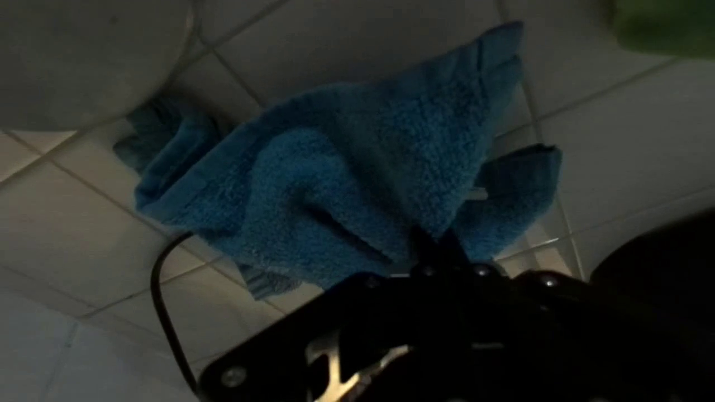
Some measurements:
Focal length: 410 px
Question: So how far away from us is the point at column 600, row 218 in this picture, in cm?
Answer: The depth is 27.0cm.

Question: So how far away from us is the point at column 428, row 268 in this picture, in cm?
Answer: The depth is 12.9cm.

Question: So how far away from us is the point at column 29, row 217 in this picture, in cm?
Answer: The depth is 23.8cm.

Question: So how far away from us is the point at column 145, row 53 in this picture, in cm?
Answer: The depth is 15.1cm.

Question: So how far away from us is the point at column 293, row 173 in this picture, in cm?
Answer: The depth is 17.1cm.

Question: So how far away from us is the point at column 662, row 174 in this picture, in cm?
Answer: The depth is 24.3cm.

